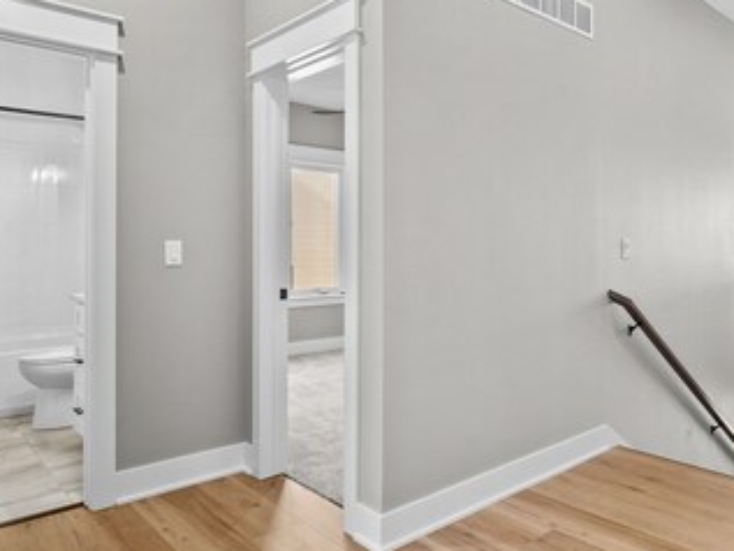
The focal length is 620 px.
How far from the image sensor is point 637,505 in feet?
8.10

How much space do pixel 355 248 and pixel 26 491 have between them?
6.76ft

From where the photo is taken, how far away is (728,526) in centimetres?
221

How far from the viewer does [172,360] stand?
10.7 feet

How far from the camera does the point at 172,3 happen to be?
3206mm

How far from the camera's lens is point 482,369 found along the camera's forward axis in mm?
2696

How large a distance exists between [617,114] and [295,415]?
2978mm

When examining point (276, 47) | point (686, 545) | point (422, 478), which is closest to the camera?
point (686, 545)

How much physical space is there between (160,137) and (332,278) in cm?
457

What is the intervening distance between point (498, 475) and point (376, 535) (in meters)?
0.63

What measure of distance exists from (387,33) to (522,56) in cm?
78

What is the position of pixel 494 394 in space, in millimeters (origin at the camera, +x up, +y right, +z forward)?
(-533, 586, 2733)

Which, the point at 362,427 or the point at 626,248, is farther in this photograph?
the point at 626,248

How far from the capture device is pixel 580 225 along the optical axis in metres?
3.12

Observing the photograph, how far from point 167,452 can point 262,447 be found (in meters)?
0.42

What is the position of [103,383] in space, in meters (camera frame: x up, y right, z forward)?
(-0.46, -1.09, 3.03)

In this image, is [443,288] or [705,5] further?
[705,5]

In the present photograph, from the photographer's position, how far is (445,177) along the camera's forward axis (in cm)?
257

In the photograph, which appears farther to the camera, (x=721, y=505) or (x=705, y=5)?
(x=705, y=5)

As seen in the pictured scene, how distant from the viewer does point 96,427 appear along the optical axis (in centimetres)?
303

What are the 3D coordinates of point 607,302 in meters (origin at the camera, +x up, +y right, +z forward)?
(-0.15, 1.36, 3.29)

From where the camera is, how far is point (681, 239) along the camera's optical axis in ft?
12.7

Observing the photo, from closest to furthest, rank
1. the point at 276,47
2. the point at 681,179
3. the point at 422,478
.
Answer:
1. the point at 422,478
2. the point at 276,47
3. the point at 681,179
